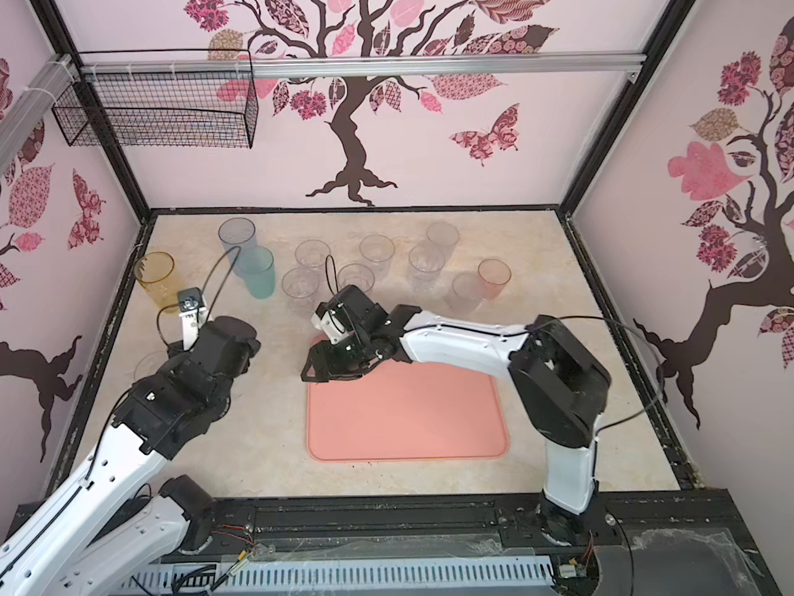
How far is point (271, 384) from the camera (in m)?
0.923
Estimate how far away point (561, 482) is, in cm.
61.7
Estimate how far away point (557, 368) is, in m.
0.541
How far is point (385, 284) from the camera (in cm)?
109.0
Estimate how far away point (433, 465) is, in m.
0.823
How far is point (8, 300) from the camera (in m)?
0.754
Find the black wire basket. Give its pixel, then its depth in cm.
(218, 110), 81.5 cm
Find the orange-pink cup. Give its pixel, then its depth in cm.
(494, 274), 100.6 cm
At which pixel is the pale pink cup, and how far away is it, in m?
(467, 287), 0.988 m
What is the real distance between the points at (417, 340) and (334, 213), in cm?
65.4
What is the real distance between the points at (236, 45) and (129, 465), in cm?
79.6
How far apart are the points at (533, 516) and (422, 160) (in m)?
0.814
